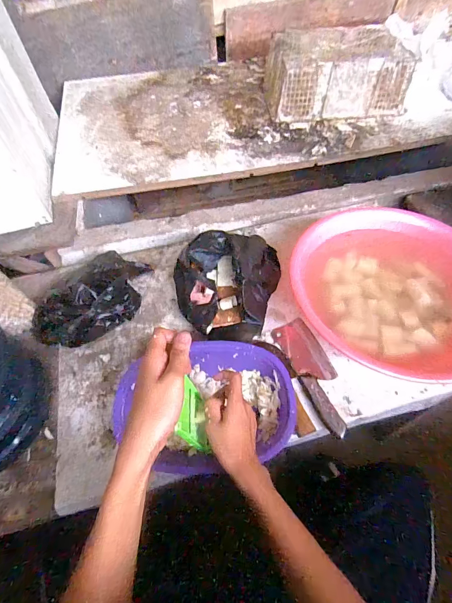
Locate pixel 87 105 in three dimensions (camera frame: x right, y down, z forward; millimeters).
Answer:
(-516, -732, 1176)

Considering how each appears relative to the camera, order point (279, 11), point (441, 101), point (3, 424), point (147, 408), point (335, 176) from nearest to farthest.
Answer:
point (147, 408), point (3, 424), point (335, 176), point (441, 101), point (279, 11)

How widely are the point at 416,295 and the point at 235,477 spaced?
1.745 feet

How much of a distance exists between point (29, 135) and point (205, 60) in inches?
34.96

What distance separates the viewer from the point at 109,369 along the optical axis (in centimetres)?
65.7

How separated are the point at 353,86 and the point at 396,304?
79.3 cm

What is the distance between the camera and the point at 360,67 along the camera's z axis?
99.1 centimetres

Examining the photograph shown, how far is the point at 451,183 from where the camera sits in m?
0.900

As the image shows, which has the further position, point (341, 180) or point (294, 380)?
point (341, 180)

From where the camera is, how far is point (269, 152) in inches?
39.38

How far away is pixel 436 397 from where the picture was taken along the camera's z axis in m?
0.640

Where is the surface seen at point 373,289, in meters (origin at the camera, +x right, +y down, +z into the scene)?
(0.324, -0.027, 0.692)

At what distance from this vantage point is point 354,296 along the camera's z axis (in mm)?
682

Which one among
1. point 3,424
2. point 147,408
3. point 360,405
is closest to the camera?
point 147,408

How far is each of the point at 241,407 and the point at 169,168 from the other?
766mm

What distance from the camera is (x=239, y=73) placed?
1.307 meters

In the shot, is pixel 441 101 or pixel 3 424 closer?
pixel 3 424

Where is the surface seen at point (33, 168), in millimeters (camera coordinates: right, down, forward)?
(-508, -350, 832)

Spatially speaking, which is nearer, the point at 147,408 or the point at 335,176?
the point at 147,408

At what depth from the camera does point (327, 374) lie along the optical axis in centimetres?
62.4

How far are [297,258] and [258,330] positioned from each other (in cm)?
17.4

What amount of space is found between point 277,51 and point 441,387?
3.834 feet

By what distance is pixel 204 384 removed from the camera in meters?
0.616
